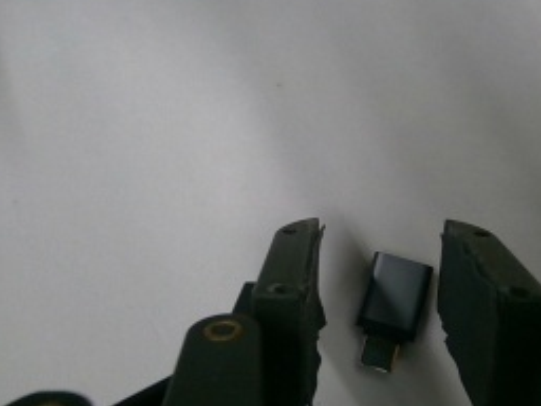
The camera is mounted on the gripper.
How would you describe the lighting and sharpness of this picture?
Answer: Dim and slightly soft
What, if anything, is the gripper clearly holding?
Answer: Nothing is clearly held
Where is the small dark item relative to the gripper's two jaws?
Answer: Between the two jaws
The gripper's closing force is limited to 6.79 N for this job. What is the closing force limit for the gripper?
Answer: The closing force limit is 6.79 N.
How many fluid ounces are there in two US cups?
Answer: There are 16 US fluid ounces in two US cups.
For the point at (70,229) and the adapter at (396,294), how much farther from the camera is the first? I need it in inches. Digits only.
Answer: 1.2
